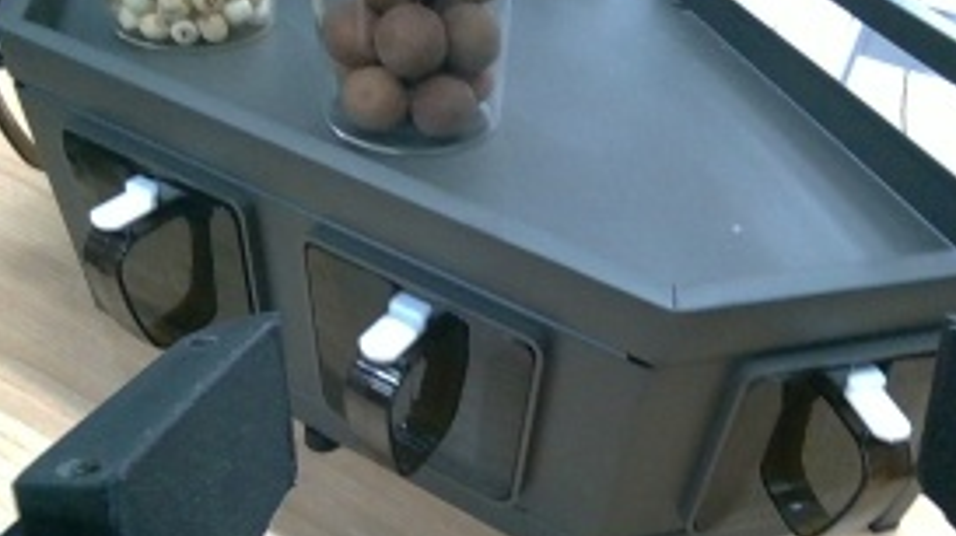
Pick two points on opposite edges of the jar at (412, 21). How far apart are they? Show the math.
Actual size ~ 5.6 cm
Edges: (320, 21), (506, 21)
Size in pixels = 506 - 320 = 186 px
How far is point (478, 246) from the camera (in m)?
0.193
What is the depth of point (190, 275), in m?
0.262
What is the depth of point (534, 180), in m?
0.242
